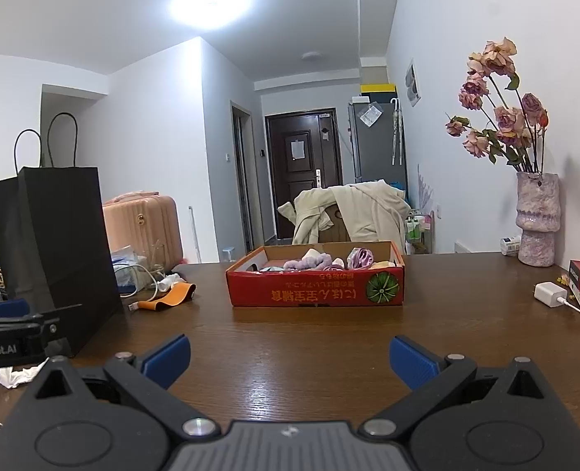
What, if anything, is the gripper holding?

The gripper is not holding anything.

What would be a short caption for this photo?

Gripper facing a cluttered table

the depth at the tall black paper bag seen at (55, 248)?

40.2 centimeters

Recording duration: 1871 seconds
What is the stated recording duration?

The recording duration is 1871 seconds.

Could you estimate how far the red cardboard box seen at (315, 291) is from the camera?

52.6 centimeters

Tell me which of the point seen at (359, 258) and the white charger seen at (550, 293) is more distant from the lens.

The point seen at (359, 258)

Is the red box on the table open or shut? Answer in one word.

Open

